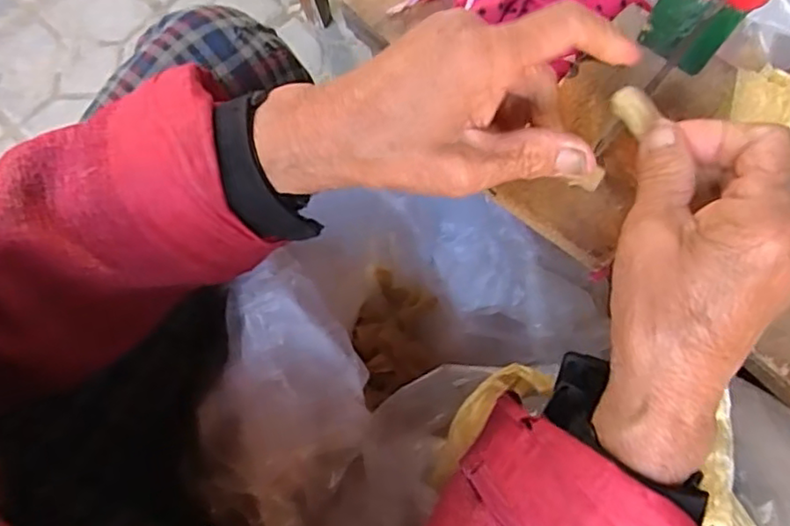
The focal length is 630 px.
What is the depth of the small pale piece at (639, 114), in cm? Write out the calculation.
Opposite edges: (616, 91), (651, 130)
Physical size: about 2.3 cm
Size in the image = sqrt((651 - 616)^2 + (130 - 91)^2) = 52 px
Depth = focal length * physical size / size in the image = 630 * 2.3 / 52 = 27.9 cm
